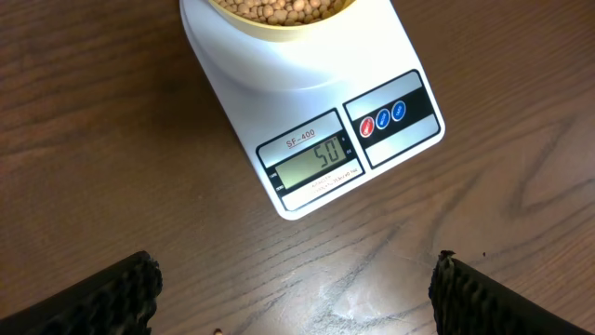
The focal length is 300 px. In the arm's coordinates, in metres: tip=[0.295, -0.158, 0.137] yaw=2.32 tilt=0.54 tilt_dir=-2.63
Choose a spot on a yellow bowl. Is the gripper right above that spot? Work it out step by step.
Yellow bowl: pixel (270, 33)
Going straight down, the gripper lands at: (273, 223)
Offset right in the picture ~ -0.007 m
Offset up in the picture ~ 0.117 m
Picture right, in the arm's axes = (cos(yaw), sin(yaw)) = (cos(2.32), sin(2.32)) = (-0.681, 0.732)
Picture up, in the arm's axes = (-sin(yaw), cos(yaw)) = (-0.732, -0.681)
Move = offset right * picture right + offset up * picture up = -0.007 * (-0.681, 0.732) + 0.117 * (-0.732, -0.681) = (-0.081, -0.085) m
Target = tip + move = (0.295, -0.158) + (-0.081, -0.085) = (0.214, -0.243) m
Distance to move = sqrt((-0.081)**2 + (-0.085)**2) = 0.117 m
Lined up (within 0.02 m)? 0.117 >= 0.02, so no
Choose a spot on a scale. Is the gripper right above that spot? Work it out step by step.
Scale: pixel (327, 100)
Going straight down, the gripper lands at: (273, 223)
Offset right in the picture ~ 0.038 m
Offset up in the picture ~ 0.092 m
Picture right, in the arm's axes = (cos(yaw), sin(yaw)) = (cos(2.32), sin(2.32)) = (-0.681, 0.732)
Picture up, in the arm's axes = (-sin(yaw), cos(yaw)) = (-0.732, -0.681)
Move = offset right * picture right + offset up * picture up = 0.038 * (-0.681, 0.732) + 0.092 * (-0.732, -0.681) = (-0.093, -0.035) m
Target = tip + move = (0.295, -0.158) + (-0.093, -0.035) = (0.202, -0.193) m
Distance to move = sqrt((-0.093)**2 + (-0.035)**2) = 0.099 m
Lined up (within 0.02 m)? 0.099 >= 0.02, so no
